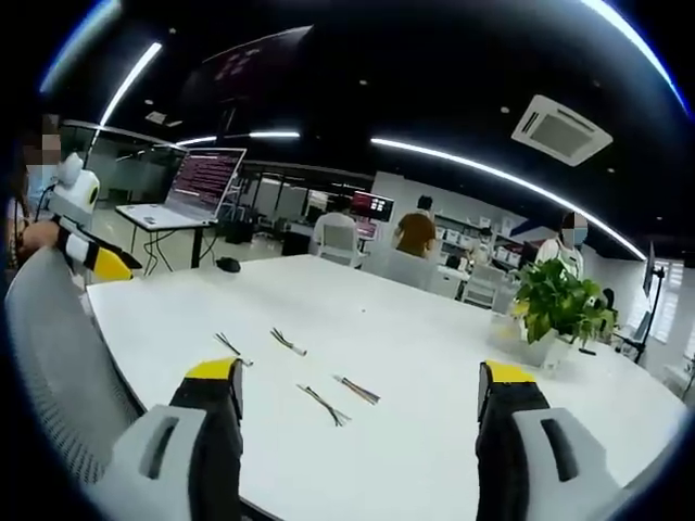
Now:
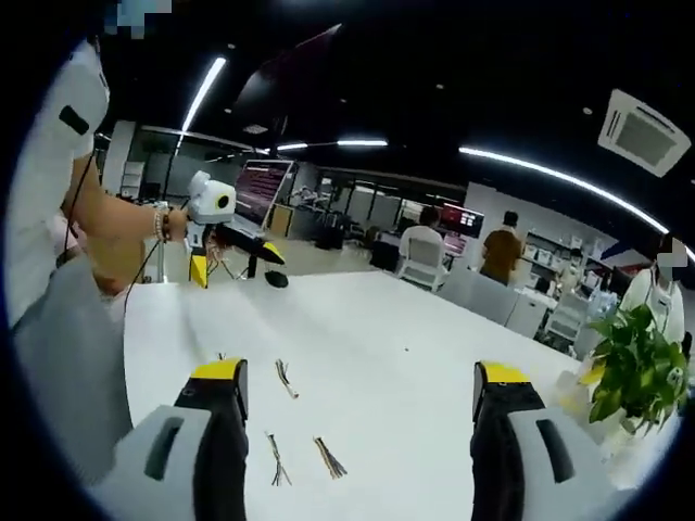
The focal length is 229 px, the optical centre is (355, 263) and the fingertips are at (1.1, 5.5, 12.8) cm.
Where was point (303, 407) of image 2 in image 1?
[317, 359]
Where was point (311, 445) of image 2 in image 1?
[340, 385]
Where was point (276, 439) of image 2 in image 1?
[313, 389]
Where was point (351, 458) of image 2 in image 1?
[375, 386]
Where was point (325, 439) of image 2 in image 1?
[348, 377]
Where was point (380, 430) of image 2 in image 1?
[382, 363]
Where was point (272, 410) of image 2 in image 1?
[292, 368]
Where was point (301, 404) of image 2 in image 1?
[313, 358]
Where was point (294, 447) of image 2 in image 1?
[330, 390]
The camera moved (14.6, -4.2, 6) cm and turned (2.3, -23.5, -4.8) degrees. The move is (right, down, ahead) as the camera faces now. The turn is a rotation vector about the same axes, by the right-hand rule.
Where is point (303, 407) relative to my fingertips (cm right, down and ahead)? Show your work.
In image 1: (317, 359)
Lens distortion: large, but it has little effect on this depth
With the camera's turn undone = (317, 359) rotated by (-2.3, 23.5, 4.8) degrees = (404, 371)
Parallax in x = 404 − 303 = 101 px
Pixels from centre = 404 − 355 = 49 px
Depth = (focal length × move right − pixels from centre × move ahead) / parallax = (229 × 14.6 − 49 × 6) / 101 = (3343.4 − 294) / 101 = 3049.4 / 101 = 30.2 cm
Right of the camera ≈ -8.2 cm
Down from the camera ≈ 22.6 cm
From the fingertips = (right, down, depth) − fingertips = (-8.2, 22.6, 30.2) − (1.1, 5.5, 12.8) = (-9.3, 17.1, 17.4) cm
Would closing now pinch that exact spot? no
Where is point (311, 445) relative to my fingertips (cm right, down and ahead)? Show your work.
In image 1: (340, 385)
Lens distortion: too large to triangulate
Depth by eye ≈ 23.2 cm
Right of the camera ≈ -6.0 cm
Down from the camera ≈ 24.5 cm
From the fingertips = (right, down, depth) − fingertips = (-6.0, 24.5, 23.2) − (1.1, 5.5, 12.8) = (-7.1, 19.0, 10.4) cm
Would closing now pinch that exact spot? no
